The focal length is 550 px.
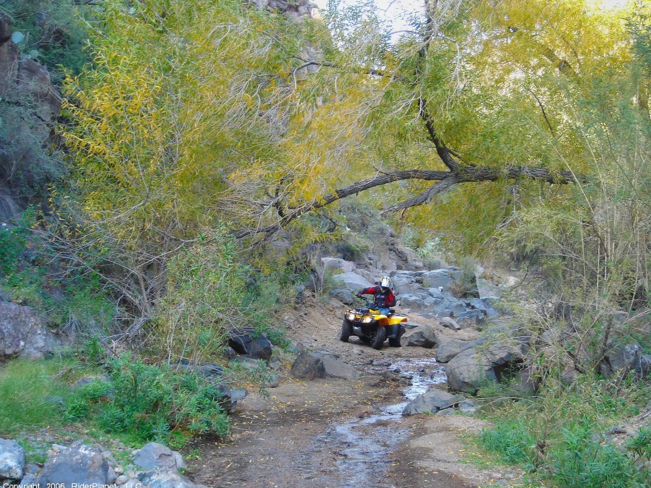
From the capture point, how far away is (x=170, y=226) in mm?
9214

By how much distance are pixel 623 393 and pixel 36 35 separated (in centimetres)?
1152

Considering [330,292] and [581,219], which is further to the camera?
[330,292]

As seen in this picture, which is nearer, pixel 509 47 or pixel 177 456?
pixel 177 456

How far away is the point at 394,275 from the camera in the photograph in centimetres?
2938

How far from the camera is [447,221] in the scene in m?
11.2

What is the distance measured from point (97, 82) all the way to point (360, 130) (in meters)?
4.35

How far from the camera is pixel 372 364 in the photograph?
13.5 m

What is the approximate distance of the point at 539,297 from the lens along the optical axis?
836cm

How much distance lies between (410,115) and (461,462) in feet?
16.5

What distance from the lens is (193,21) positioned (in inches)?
381

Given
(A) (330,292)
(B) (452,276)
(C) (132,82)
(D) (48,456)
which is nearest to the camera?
(D) (48,456)

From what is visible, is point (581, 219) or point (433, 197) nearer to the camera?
point (581, 219)

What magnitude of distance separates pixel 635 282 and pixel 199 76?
289 inches

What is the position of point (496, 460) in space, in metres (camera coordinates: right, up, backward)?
(1.89, -2.40, -6.12)

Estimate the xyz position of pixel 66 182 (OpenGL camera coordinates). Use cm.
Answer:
(-467, 110, -997)

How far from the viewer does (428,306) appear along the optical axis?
22979 mm

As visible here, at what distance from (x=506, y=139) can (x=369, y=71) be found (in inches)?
97.1

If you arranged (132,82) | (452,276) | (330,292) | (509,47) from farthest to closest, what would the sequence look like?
(452,276)
(330,292)
(509,47)
(132,82)

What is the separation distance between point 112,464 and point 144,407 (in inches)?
48.1

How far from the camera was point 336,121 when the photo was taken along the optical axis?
8651 mm

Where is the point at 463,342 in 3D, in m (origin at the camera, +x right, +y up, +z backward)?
(3.65, -2.62, -14.64)

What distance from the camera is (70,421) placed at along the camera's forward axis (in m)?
5.96
